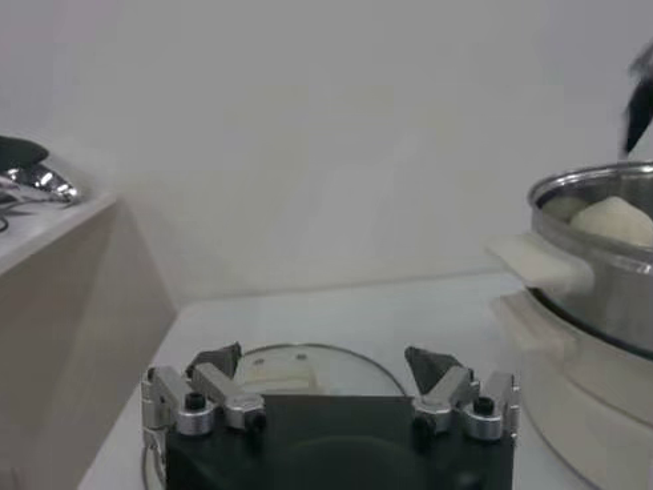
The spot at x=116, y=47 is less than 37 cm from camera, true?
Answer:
nope
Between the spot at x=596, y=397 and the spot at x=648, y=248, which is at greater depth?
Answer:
spot at x=596, y=397
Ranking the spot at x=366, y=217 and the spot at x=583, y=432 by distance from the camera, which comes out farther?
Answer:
spot at x=366, y=217
